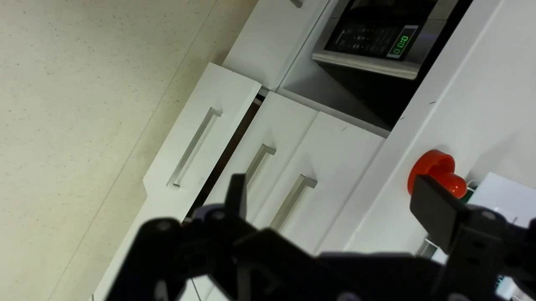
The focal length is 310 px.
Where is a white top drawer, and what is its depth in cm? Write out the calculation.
Position in the image: (224, 93)
Opposite edges: (162, 198), (236, 73)
Size in the image = sqrt((236 - 162)^2 + (198 - 73)^2) = 145 px
True size ≈ 42.2 cm
Depth = focal length * true size / size in the image = 310 * 42.2 / 145 = 90.2 cm
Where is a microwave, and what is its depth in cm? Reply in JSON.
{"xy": [384, 39], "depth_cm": 60.4}
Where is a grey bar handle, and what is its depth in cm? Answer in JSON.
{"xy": [265, 149], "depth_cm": 63.2}
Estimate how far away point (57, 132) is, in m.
1.021
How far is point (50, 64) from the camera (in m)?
0.951
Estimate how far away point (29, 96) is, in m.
0.953
